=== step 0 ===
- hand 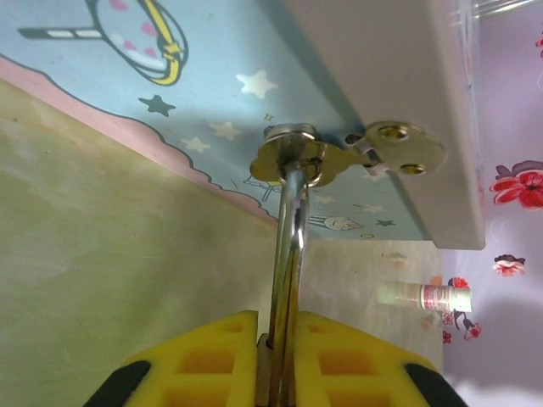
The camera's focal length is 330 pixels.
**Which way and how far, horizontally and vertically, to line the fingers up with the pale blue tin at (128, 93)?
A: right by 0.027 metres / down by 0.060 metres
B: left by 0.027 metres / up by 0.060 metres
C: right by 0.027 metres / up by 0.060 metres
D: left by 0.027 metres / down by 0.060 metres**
B: left by 0.027 metres / up by 0.060 metres

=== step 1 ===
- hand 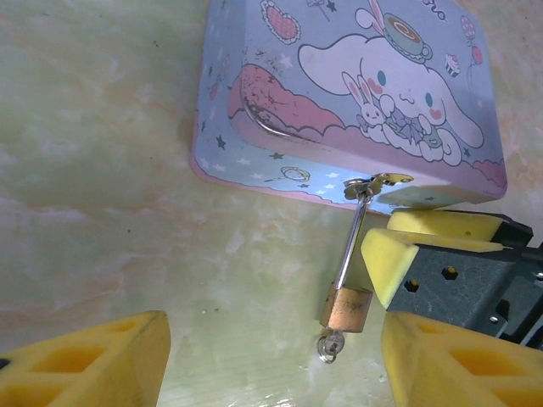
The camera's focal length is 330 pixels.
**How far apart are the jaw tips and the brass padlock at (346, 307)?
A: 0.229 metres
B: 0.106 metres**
B: 0.106 metres

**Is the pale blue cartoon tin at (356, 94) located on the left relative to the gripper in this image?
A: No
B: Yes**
A: No

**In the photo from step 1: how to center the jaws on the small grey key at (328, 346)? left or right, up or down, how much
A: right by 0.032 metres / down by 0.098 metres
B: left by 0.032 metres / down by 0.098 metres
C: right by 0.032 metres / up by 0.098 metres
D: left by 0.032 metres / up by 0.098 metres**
A: right by 0.032 metres / down by 0.098 metres

